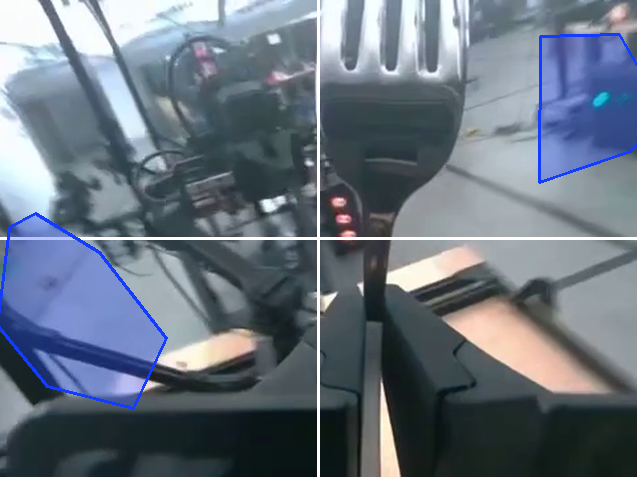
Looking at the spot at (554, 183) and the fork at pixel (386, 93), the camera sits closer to the fork at pixel (386, 93).
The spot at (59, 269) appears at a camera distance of 4.07 m.
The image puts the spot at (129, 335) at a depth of 2.71 m.
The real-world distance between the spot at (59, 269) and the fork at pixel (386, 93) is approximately 4.69 m.
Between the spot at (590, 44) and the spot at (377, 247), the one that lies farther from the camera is the spot at (590, 44).
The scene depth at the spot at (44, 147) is 4.06 m.
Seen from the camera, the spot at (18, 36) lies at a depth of 3.74 m.
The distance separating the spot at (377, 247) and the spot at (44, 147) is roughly 4.81 m.
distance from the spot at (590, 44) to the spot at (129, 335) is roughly 4.10 m
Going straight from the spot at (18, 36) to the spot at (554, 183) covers 4.55 m.
